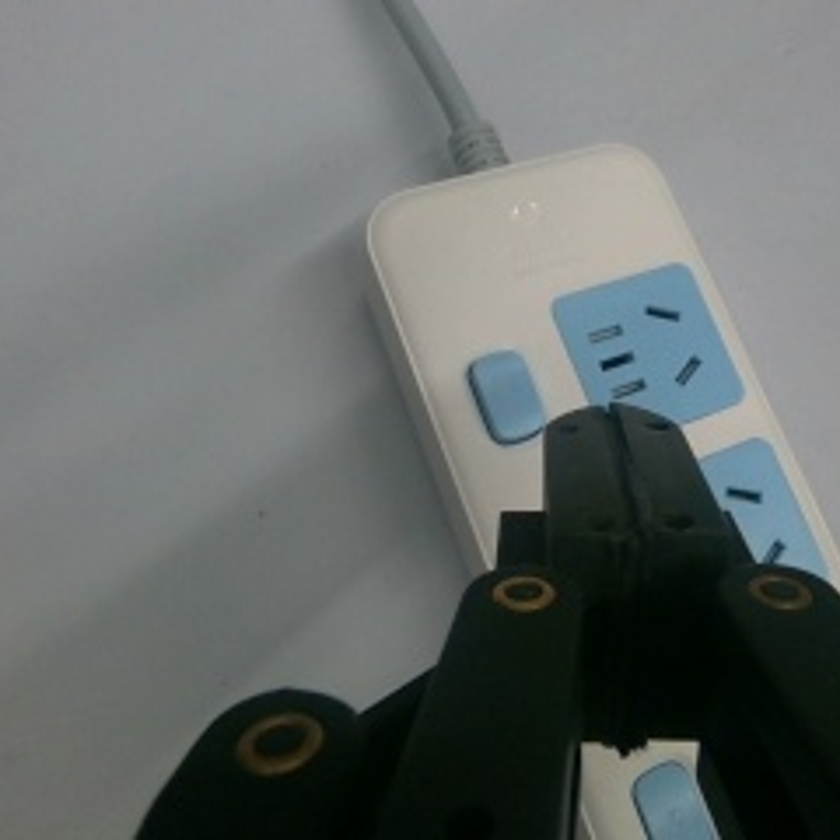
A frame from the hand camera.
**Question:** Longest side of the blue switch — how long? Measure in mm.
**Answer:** 18 millimetres

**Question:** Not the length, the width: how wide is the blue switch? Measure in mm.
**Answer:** 12 millimetres

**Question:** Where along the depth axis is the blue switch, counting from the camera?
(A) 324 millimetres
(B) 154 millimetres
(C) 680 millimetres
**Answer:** (B)

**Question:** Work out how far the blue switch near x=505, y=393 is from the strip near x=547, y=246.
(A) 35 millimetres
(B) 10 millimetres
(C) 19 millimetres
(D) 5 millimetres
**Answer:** (A)

